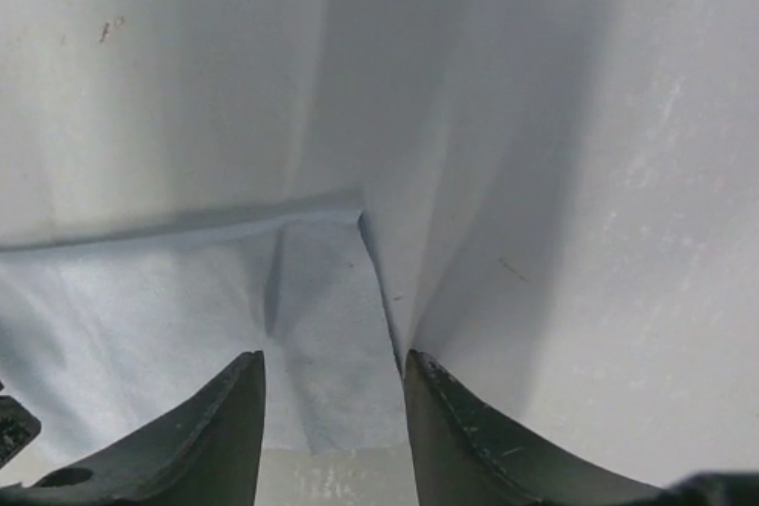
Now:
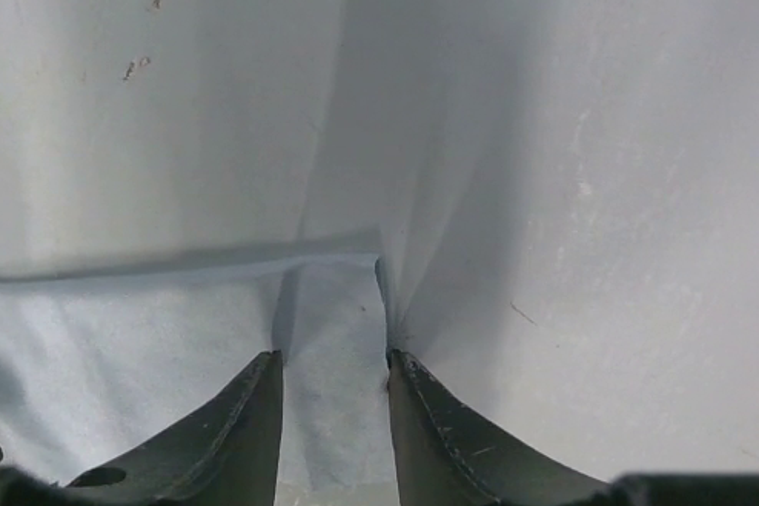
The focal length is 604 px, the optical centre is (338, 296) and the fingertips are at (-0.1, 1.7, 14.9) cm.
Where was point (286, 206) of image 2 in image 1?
[270, 166]
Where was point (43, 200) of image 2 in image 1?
[35, 168]
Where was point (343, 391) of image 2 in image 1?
[337, 353]
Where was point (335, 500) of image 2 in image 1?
[336, 465]
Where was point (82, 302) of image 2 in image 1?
[77, 268]
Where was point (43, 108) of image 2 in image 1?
[27, 74]
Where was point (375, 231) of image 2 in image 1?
[359, 187]
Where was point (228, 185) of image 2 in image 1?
[208, 145]
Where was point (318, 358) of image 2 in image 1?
[308, 320]
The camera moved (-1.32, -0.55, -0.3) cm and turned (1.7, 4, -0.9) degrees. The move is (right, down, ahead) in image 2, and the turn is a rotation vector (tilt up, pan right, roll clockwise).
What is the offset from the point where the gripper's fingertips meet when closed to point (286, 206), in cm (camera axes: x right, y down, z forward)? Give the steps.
Match in image 1: (270, 166)
Lens distortion: small
Without the rotation = (270, 166) rotated by (-1.7, -4, 0.9) degrees = (229, 182)
Disparity in x = 229 - 286 = -57 px
Pixels from centre = 229 - 338 = -109 px
Depth = (focal length * move right - pixels from centre * move ahead) / disparity = (604 * (-1.32) - (-109) * (-0.3)) / (-57) = (-797.28 - 32.7) / (-57) = -829.98 / (-57) = 14.6 cm
Right of the camera = (x - centre x) * depth / focal length = (286 - 338) * 14.6 / 604 = -1.3 cm
Down from the camera = (y - centre y) * depth / focal length = (206 - 296) * 14.6 / 604 = -2.2 cm
Offset = (right, down, depth) - fingertips = (-1.3, -2.2, 14.6) - (-0.1, 1.7, 14.9) = (-1.2, -3.9, -0.3) cm
Between the fingers? no
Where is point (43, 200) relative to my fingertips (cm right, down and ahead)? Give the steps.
Match in image 1: (35, 168)
Lens distortion: small
Without the rotation = (35, 168) rotated by (-1.7, -4, 0.9) degrees = (-16, 177)
Disparity in x = -16 - 43 = -59 px
Pixels from centre = -16 - 338 = -354 px
Depth = (focal length * move right - pixels from centre * move ahead) / disparity = (604 * (-1.32) - (-354) * (-0.3)) / (-59) = (-797.28 - 106.2) / (-59) = -903.48 / (-59) = 15.3 cm
Right of the camera = (x - centre x) * depth / focal length = (43 - 338) * 15.3 / 604 = -7.5 cm
Down from the camera = (y - centre y) * depth / focal length = (200 - 296) * 15.3 / 604 = -2.4 cm
Offset = (right, down, depth) - fingertips = (-7.5, -2.4, 15.3) - (-0.1, 1.7, 14.9) = (-7.4, -4.1, 0.4) cm
Between the fingers? no
